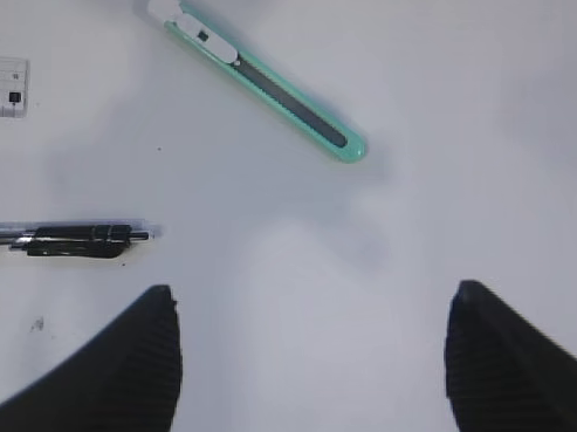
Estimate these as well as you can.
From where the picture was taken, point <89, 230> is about 0.283 m away.
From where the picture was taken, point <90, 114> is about 0.291 m away.
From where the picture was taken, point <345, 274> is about 0.289 m away.
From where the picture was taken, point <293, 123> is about 0.289 m away.
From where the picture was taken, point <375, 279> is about 0.289 m away.
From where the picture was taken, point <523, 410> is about 0.084 m away.
